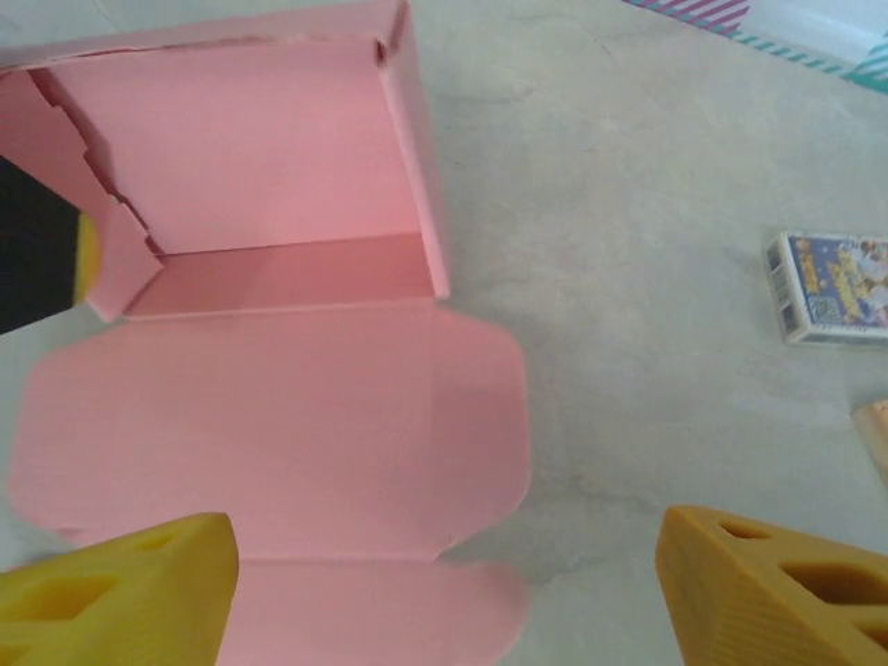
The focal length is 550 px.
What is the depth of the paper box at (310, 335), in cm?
26.7
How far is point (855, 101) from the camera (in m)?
0.363
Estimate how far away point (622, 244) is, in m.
0.303
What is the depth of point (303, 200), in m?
0.241
